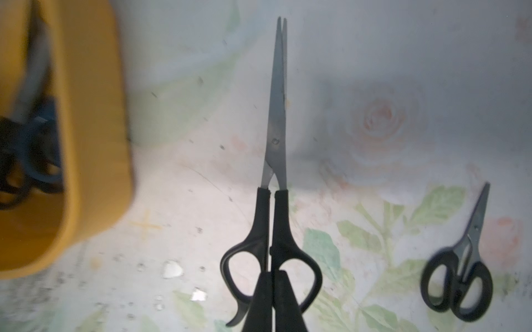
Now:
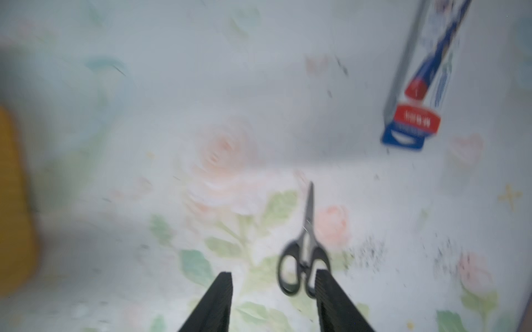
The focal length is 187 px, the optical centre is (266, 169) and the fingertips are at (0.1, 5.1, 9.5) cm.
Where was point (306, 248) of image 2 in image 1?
[464, 260]
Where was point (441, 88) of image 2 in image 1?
out of view
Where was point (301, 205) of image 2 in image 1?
[467, 207]
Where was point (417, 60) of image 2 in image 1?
out of view
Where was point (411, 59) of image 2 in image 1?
out of view
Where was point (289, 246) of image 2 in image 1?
[442, 254]
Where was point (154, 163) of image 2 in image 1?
[289, 115]
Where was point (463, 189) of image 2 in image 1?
out of view
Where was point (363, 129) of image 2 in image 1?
out of view
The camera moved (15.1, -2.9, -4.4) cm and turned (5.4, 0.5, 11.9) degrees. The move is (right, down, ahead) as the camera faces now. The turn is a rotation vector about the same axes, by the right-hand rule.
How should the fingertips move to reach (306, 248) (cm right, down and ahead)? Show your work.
In image 1: (464, 260)
Lens distortion: small
Without the rotation = (464, 260) rotated by (-5.4, -0.5, -11.9) degrees = (485, 237)
Disparity in x = 485 - 306 = 179 px
Pixels from centre = 485 - 266 = 219 px
Depth = (focal length × move right - pixels from centre × move ahead) / disparity = (187 × 15.1 - 219 × (-4.4)) / 179 = (2823.7 - (-963.6)) / 179 = 3787.3 / 179 = 21.2 cm
Right of the camera ≈ 4.5 cm
Down from the camera ≈ 8.2 cm
Offset = (right, down, depth) - fingertips = (4.5, 8.2, 21.2) - (0.1, 5.1, 9.5) = (4.4, 3.1, 11.7) cm
If I closed now, would that point be between the fingertips? no
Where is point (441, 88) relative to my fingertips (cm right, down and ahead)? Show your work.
In image 1: out of view, so can't triangulate
Depth ≈ 20.6 cm
Right of the camera ≈ 19.3 cm
Down from the camera ≈ -8.4 cm
Offset = (right, down, depth) - fingertips = (19.3, -8.4, 20.6) - (0.1, 5.1, 9.5) = (19.2, -13.5, 11.1) cm
If I closed now, would that point be between the fingertips? no
